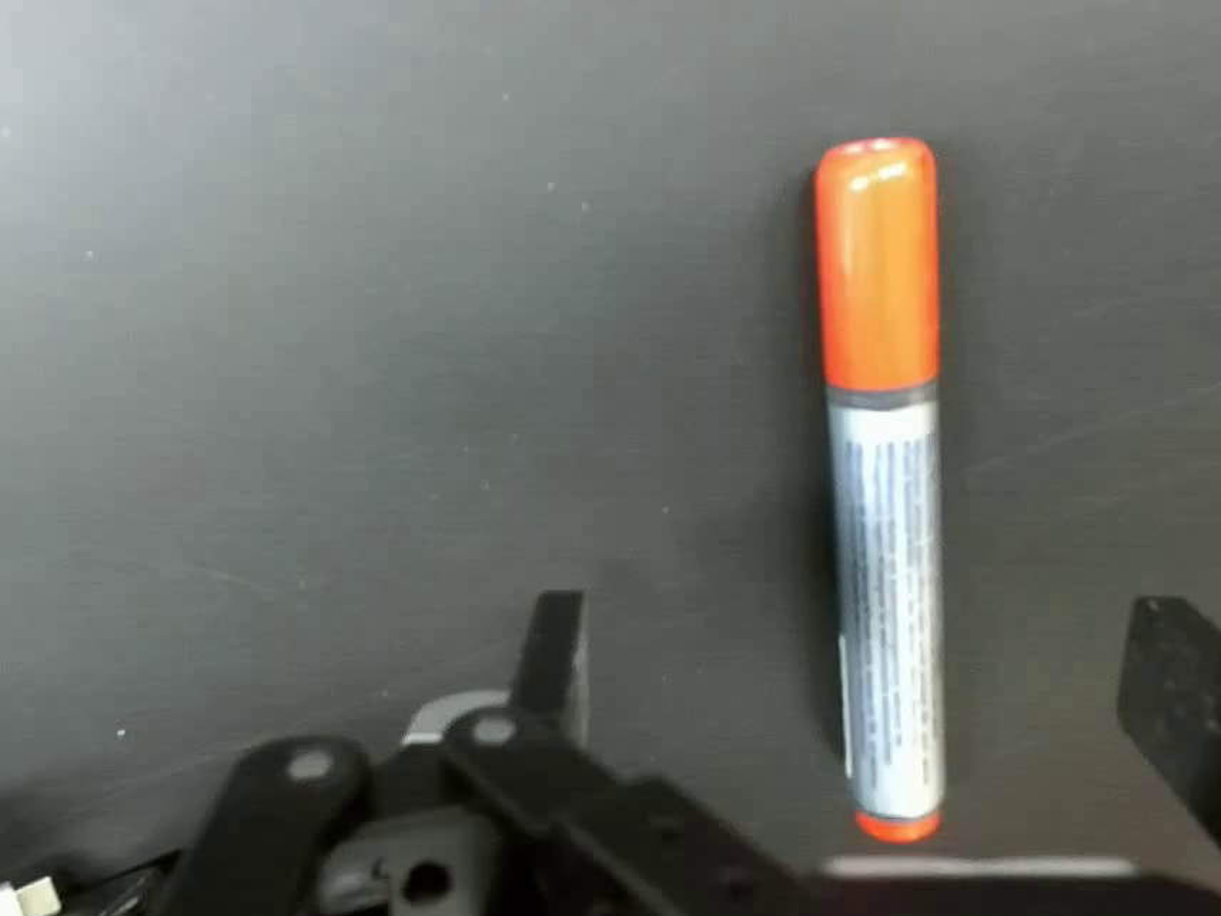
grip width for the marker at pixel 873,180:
1.8 cm
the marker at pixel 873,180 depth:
15.6 cm
